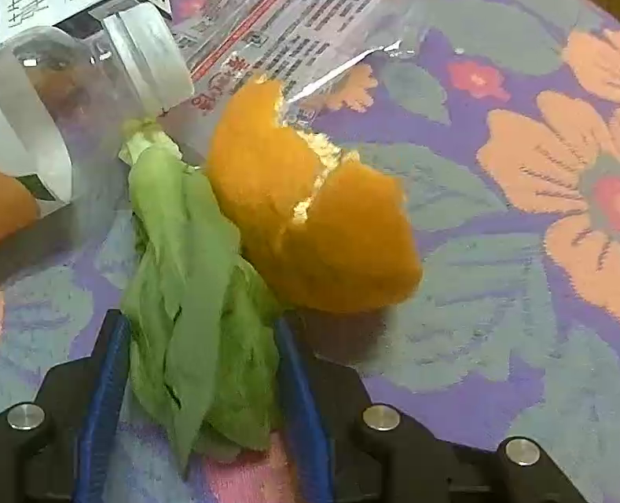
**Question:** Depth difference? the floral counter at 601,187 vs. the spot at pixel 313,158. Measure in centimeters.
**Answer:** roughly 5.8 cm

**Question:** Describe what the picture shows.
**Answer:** A black and blue gripper is positioned around a bundle of green leaves beside a torn piece of orange peel, with a plastic bottle and a clear wrapper nearby on a purple floral surface.

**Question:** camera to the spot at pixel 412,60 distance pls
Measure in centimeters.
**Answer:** roughly 21.1 cm

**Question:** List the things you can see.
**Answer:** There is a bundle of green leaves, a torn orange peel, a clear plastic bottle with a white cap, a clear plastic wrapper with printing, a floral cloth and a black and blue gripper.

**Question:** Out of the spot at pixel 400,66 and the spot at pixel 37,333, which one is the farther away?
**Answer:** the spot at pixel 400,66

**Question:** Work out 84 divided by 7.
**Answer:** It's 12.

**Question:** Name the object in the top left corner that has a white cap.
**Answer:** It is a clear plastic bottle with a label.

